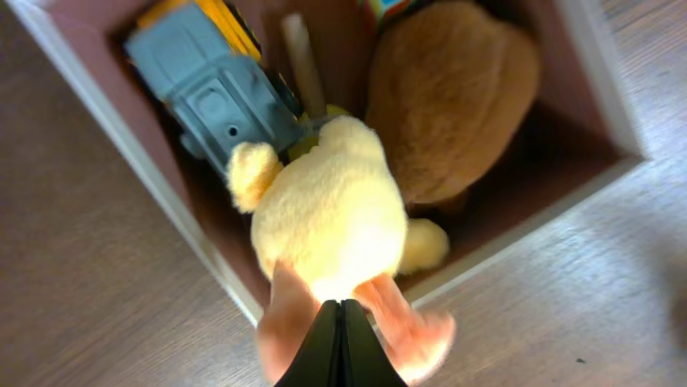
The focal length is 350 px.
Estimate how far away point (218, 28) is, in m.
0.17
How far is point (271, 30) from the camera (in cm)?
21.7
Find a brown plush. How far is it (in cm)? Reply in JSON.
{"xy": [454, 73], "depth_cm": 15.2}
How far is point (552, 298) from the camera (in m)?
0.27
